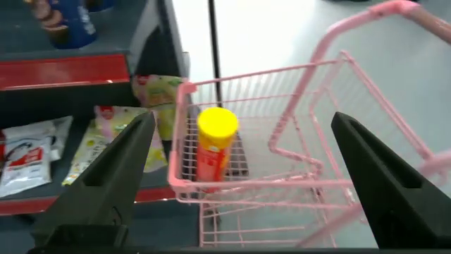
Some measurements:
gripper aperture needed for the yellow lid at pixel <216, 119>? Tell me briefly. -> It's about 2.7 in across.
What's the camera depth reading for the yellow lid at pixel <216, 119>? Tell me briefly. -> Close to 15.3 in.
